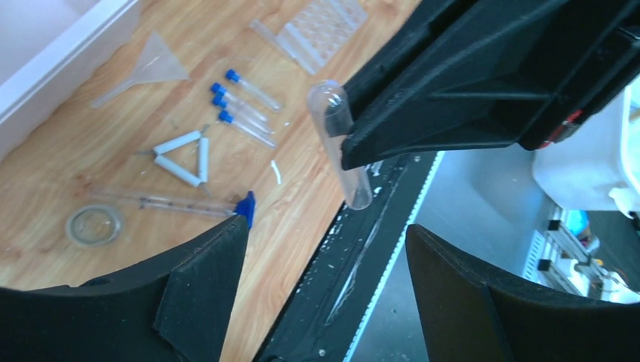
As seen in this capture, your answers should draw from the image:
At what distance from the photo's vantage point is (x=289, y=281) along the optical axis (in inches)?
17.40

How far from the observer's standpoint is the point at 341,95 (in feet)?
0.327

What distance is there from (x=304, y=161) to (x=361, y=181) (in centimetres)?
34.5

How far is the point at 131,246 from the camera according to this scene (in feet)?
1.161

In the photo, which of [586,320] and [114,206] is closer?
[586,320]

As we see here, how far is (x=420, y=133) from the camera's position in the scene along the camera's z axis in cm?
12.2

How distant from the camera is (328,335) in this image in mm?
457

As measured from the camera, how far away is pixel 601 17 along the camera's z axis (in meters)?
0.098

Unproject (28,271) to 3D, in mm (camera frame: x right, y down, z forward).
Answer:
(-286, 83, 310)

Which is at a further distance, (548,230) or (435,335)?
(548,230)

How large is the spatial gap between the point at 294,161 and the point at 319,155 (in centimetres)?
4.2

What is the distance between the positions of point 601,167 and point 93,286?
844 mm

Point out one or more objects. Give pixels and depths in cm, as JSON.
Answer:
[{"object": "worktop", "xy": [76, 151], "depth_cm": 33.8}]

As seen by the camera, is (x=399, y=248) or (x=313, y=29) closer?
(x=313, y=29)

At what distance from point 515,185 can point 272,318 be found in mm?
616

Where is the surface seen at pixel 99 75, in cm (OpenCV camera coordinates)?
(-25.0, -12.1, 35.5)

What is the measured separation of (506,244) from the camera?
27.36 inches

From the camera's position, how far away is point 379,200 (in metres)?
0.532
